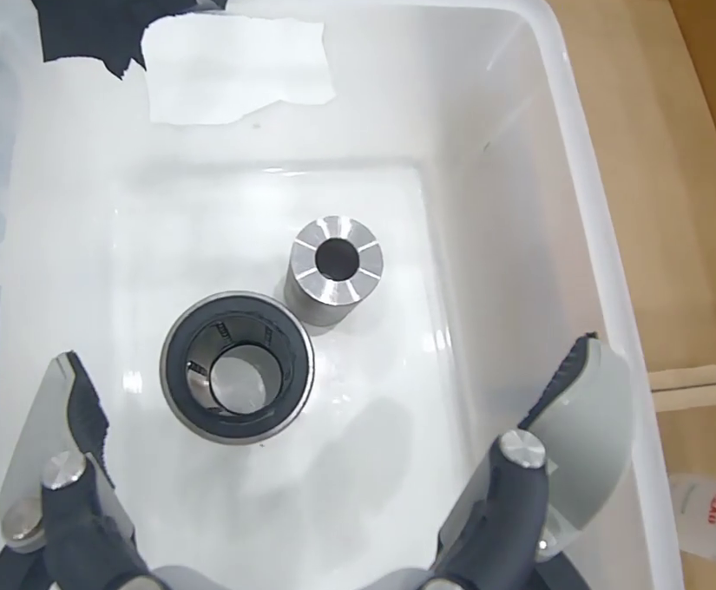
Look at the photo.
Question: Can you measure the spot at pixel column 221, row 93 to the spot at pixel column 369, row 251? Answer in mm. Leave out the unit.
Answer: 91

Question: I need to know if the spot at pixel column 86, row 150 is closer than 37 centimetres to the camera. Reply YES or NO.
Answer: YES

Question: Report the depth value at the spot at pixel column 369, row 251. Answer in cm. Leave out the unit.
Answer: 17.2

